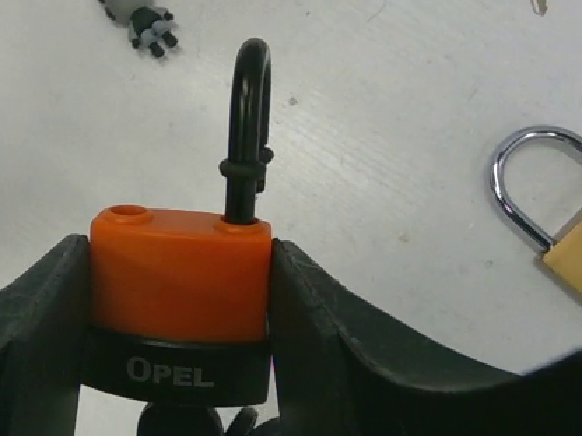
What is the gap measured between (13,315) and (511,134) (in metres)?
0.294

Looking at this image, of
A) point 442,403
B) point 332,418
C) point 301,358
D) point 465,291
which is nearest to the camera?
point 442,403

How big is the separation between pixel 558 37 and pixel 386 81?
9.1 cm

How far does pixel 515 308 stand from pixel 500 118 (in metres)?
0.098

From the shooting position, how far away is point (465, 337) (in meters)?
0.327

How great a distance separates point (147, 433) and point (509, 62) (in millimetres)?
279

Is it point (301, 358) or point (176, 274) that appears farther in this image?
point (176, 274)

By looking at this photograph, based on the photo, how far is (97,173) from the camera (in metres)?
0.336

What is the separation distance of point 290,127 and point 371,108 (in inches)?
1.76

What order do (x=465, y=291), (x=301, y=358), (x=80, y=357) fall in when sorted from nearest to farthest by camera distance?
(x=301, y=358) < (x=80, y=357) < (x=465, y=291)

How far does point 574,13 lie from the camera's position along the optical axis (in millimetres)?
341

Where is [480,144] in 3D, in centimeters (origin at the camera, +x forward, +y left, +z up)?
(33.5, -9.7, 3.9)

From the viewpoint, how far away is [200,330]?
0.134 m

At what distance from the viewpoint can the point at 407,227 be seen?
0.332 m

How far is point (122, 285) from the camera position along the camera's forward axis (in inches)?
5.17

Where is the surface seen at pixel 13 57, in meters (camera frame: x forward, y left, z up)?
(0.342, 0.168, 0.097)

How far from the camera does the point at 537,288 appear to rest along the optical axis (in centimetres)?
32.8

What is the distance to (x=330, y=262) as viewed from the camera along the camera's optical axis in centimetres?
33.0

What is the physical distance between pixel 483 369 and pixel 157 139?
0.933 feet

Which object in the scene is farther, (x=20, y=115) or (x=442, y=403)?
(x=20, y=115)

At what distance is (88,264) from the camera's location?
131 mm

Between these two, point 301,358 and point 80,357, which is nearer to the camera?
point 301,358

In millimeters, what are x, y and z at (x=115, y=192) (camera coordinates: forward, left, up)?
(335, 100, 14)
